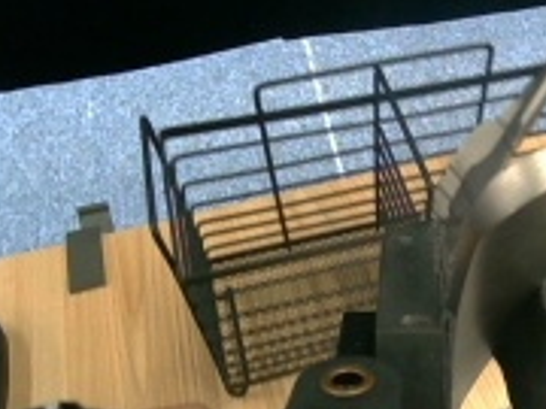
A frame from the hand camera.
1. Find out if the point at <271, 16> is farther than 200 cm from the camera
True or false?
false
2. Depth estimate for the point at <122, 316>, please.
approx. 40.4 cm
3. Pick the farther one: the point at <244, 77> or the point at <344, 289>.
the point at <244, 77>
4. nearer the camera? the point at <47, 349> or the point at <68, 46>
the point at <47, 349>
